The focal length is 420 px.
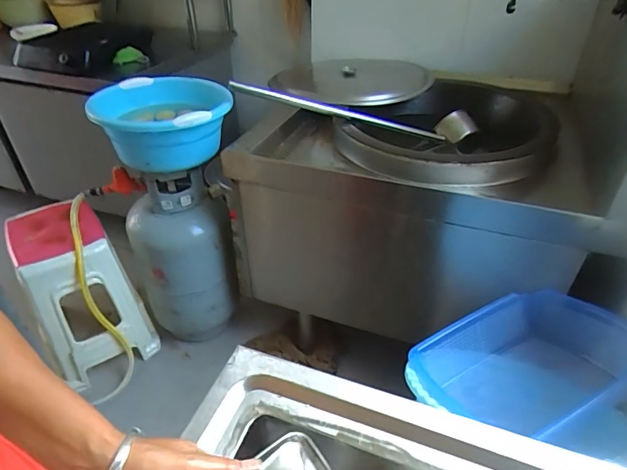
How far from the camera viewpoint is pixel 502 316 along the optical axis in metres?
0.929

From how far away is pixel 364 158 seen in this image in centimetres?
106.4

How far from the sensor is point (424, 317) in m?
1.104

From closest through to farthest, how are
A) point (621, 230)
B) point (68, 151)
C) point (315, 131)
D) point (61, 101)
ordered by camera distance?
point (621, 230), point (315, 131), point (61, 101), point (68, 151)

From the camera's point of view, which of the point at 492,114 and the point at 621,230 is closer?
the point at 621,230

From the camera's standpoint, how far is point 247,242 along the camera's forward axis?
1.190 meters

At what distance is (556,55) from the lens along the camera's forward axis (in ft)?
4.336

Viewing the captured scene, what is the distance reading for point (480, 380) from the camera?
0.874 metres

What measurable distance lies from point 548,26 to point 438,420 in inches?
46.02

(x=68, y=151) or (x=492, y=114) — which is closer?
(x=492, y=114)

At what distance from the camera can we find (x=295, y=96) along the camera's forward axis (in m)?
1.061

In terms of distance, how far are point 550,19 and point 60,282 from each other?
1.514 metres

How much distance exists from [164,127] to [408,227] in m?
0.604

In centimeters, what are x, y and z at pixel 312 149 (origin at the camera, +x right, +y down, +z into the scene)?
(-0.4, -23.1, 115.2)

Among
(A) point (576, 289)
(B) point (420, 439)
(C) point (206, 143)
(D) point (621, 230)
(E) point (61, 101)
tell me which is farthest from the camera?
(E) point (61, 101)

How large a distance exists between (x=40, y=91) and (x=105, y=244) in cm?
69.8

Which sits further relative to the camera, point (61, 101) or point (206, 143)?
point (61, 101)

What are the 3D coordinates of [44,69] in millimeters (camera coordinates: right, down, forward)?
(-890, -549, 1407)

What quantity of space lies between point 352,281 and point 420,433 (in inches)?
26.52

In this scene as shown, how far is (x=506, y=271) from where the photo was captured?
3.082ft

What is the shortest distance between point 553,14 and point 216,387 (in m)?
1.239

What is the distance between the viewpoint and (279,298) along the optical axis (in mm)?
1254

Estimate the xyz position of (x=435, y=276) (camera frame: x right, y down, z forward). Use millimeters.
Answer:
(298, 101, 1035)
